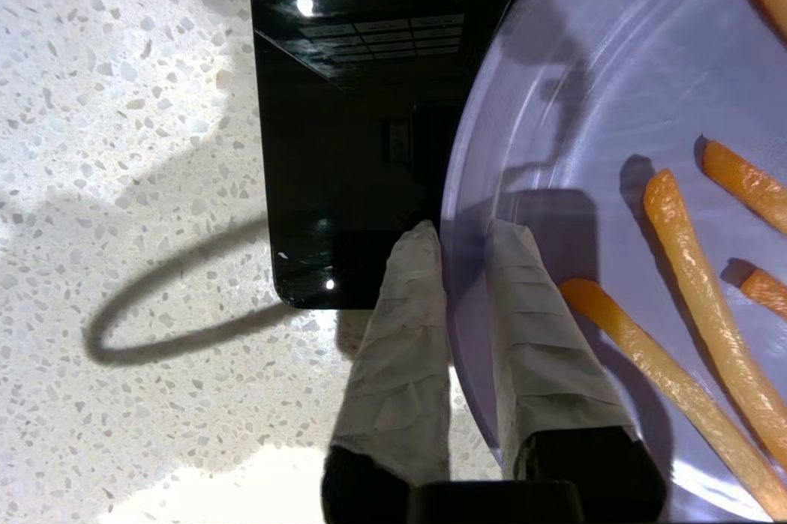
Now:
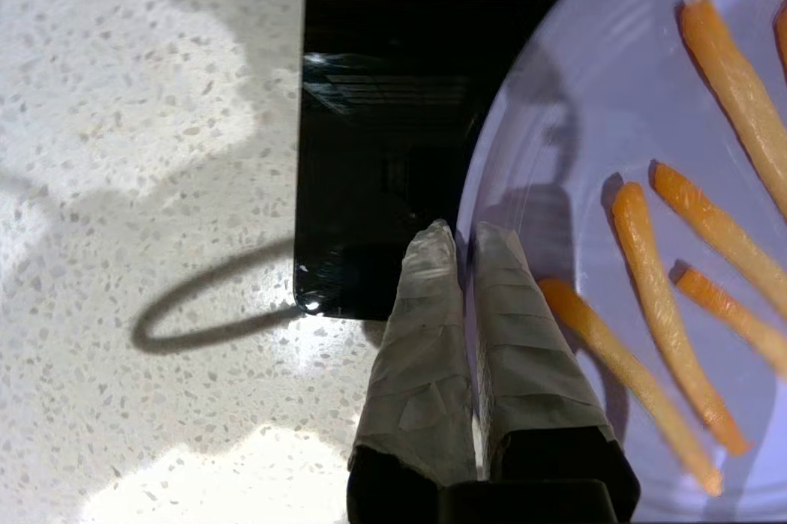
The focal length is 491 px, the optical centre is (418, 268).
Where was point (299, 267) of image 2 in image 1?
[278, 255]
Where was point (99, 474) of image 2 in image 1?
[91, 497]
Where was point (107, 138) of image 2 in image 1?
[40, 121]
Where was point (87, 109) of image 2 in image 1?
[10, 88]
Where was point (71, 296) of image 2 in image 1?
[29, 308]
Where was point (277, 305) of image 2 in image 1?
[259, 300]
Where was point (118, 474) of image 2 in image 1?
[111, 496]
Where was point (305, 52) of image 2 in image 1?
out of view
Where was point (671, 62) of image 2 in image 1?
out of view
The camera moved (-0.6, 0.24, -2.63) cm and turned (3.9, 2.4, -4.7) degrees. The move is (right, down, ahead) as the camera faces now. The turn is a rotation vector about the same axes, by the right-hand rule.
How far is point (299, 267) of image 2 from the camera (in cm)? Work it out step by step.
In image 1: (278, 255)
Lens distortion: small
Corrected for the turn = (278, 255) rotated by (-3.9, -2.4, 4.7) degrees = (256, 276)
Shift in x = 256 - 299 = -43 px
Pixels from centre = 256 - 418 = -162 px
Depth = (focal length * move right - pixels from centre * move ahead) / shift = (491 * (-0.6) - (-162) * (-2.63)) / (-43) = (-294.6 - 426.06) / (-43) = -720.66 / (-43) = 16.8 cm
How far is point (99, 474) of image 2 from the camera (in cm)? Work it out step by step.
In image 1: (91, 497)
Lens distortion: small
Corrected for the turn = (91, 497) rotated by (-3.9, -2.4, 4.7) degrees = (28, 516)
Shift in x = 28 - 99 = -71 px
Pixels from centre = 28 - 418 = -390 px
Depth = (focal length * move right - pixels from centre * move ahead) / shift = (491 * (-0.6) - (-390) * (-2.63)) / (-71) = (-294.6 - 1025.7) / (-71) = -1320.3 / (-71) = 18.6 cm
